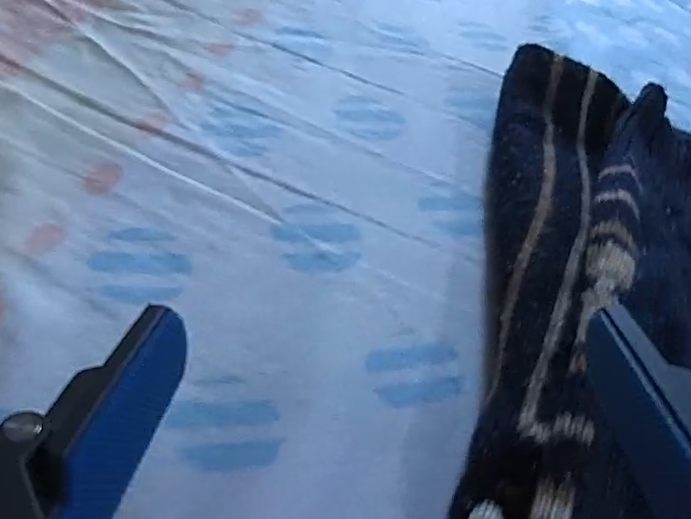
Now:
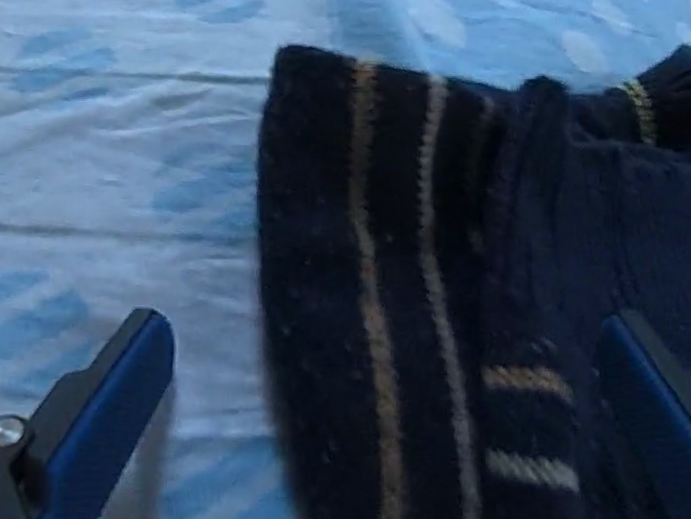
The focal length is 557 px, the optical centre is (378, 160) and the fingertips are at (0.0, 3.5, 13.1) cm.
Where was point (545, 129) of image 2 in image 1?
[649, 104]
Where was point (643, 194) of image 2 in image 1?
out of view
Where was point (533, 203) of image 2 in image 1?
[640, 135]
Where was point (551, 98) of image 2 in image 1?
[657, 95]
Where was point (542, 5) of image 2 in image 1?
[680, 102]
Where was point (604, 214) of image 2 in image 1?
[689, 171]
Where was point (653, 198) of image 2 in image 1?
out of view
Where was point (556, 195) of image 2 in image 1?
[652, 140]
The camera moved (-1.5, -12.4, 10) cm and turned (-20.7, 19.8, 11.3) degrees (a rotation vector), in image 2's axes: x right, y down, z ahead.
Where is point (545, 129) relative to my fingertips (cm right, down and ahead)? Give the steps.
Match in image 1: (649, 104)
Lens distortion: large, but it has little effect on this depth
With the camera's turn undone = (649, 104) rotated by (20.7, -19.8, -11.3) degrees = (419, -137)
Parallax in y = -137 - 129 = -266 px
Pixels from centre = -137 - 160 = -297 px
Depth = (focal length * move down - pixels from centre * move ahead) / parallax = (557 * (-12.4) - (-297) * 10) / (-266) = (-6906.8 - (-2970)) / (-266) = -3936.8 / (-266) = 14.8 cm
Right of the camera ~ 4.6 cm
Down from the camera ~ -0.9 cm
Offset = (right, down, depth) - fingertips = (4.6, -0.9, 14.8) - (0.0, 3.5, 13.1) = (4.6, -4.4, 1.7) cm
Would the fingertips close on that exact spot? no
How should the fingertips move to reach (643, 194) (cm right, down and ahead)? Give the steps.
Match in image 1: out of view, so can't triangulate
Depth ~ 17.5 cm
Right of the camera ~ 9.1 cm
Down from the camera ~ 1.1 cm
Offset = (right, down, depth) - fingertips = (9.1, 1.1, 17.5) - (0.0, 3.5, 13.1) = (9.1, -2.4, 4.4) cm
Would the fingertips close on that exact spot? no
